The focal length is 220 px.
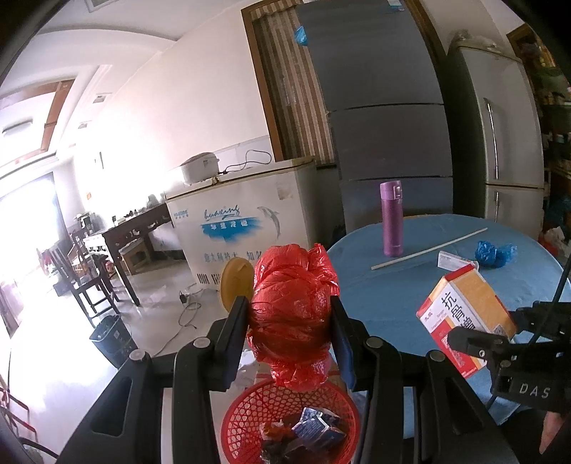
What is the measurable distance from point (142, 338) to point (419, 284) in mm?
1771

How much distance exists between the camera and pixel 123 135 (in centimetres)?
224.1

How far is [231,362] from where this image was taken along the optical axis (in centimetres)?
7.5

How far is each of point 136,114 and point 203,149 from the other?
1.407m

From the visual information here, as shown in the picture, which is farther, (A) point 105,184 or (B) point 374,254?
(A) point 105,184

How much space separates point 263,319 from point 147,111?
119.10 inches

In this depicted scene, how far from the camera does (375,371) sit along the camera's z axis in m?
0.062

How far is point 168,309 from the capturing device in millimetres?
1632

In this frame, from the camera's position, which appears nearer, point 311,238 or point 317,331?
point 317,331

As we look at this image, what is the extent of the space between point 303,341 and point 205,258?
1610 millimetres

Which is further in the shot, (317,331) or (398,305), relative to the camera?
(398,305)

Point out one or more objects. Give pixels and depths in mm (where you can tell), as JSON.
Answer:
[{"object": "red mesh basket", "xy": [246, 410]}, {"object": "crumpled red plastic bag", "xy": [291, 314], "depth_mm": 96}, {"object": "chest freezer", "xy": [243, 228], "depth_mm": 1348}, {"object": "dark bin", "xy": [112, 339], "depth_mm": 958}]

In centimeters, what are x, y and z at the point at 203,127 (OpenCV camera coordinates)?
(-80.4, -114.5, 183.2)

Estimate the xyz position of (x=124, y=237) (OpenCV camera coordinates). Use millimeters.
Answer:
(-1576, -67, 1731)

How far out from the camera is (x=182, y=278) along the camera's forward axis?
2122mm

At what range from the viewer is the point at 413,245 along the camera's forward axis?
0.616 meters

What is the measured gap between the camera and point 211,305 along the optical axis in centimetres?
158.0

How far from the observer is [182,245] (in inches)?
63.56
